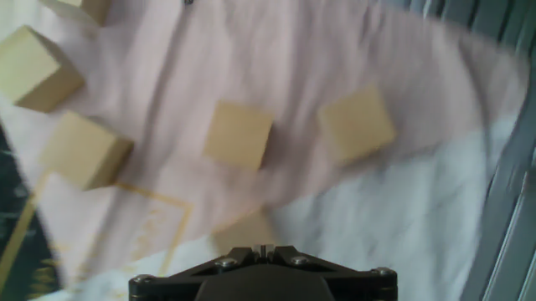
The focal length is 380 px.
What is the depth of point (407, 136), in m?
0.44
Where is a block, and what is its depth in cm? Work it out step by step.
Position in the image: (86, 150)
Edges: (52, 134), (117, 171)
Span in pixels = √((117 − 52)² + (171 − 134)²) = 75 px
Real span ≈ 7.4 cm
Depth = focal length × real span / span in pixels = 380 × 7.4 / 75 = 37.5 cm
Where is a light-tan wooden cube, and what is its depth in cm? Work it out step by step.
Position in the image: (354, 120)
Edges: (325, 139), (387, 112)
Span in pixels = √((387 − 325)² + (139 − 112)²) = 68 px
Real span ≈ 6.7 cm
Depth = focal length × real span / span in pixels = 380 × 6.7 / 68 = 37.4 cm
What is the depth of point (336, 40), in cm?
43.9
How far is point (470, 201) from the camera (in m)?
0.43
